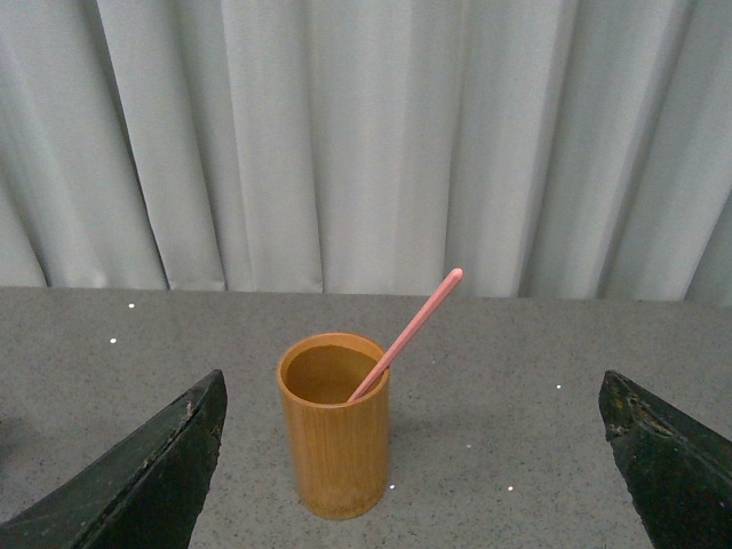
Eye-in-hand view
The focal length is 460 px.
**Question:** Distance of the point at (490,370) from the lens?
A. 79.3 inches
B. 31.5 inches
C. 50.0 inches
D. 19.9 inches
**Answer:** D.

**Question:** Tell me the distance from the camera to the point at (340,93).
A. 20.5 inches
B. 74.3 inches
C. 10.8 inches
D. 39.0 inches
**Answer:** A.

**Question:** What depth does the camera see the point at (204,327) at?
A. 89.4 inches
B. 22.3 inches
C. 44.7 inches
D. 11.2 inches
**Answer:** B.

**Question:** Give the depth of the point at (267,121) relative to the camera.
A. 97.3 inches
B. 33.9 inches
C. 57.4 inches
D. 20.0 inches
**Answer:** D.

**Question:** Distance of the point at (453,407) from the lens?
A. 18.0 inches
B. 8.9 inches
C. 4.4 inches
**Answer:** A.

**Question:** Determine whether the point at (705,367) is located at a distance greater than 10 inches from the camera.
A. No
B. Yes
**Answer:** B.

